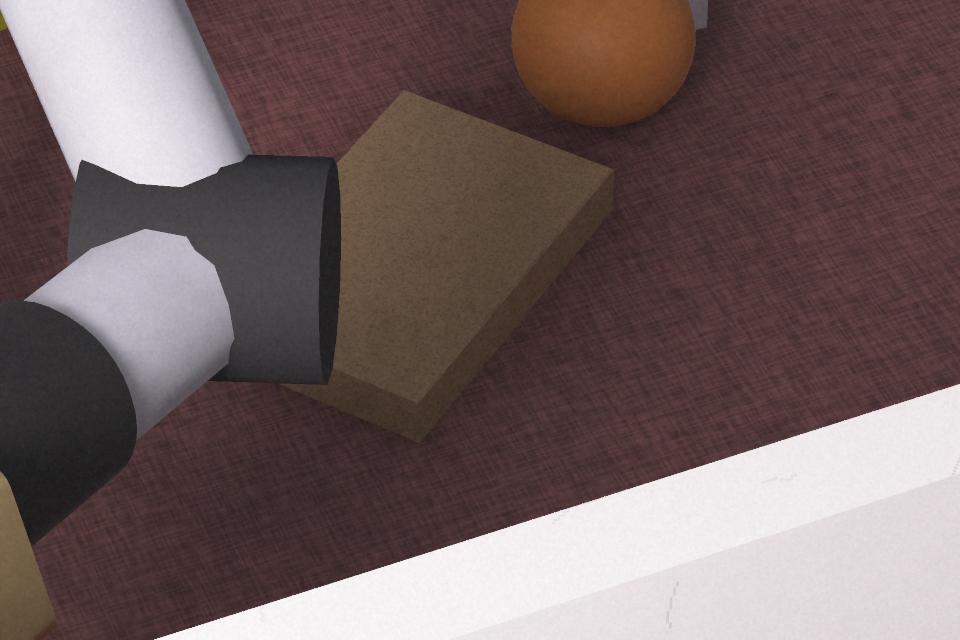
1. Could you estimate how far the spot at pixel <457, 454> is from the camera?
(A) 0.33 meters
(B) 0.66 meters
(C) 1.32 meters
(C) 1.32 meters
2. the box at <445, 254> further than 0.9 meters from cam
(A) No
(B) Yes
(B) Yes
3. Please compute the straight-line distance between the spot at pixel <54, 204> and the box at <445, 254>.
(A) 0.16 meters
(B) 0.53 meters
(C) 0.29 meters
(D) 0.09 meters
(A) 0.16 meters
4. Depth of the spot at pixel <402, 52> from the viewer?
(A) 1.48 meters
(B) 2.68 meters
(A) 1.48 meters
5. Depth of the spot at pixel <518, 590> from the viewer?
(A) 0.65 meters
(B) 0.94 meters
(A) 0.65 meters
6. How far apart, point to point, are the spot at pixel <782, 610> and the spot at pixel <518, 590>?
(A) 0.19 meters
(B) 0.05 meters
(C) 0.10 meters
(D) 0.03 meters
(B) 0.05 meters
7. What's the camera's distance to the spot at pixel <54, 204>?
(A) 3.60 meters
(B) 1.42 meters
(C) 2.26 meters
(B) 1.42 meters
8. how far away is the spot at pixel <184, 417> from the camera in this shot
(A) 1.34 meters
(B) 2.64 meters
(A) 1.34 meters
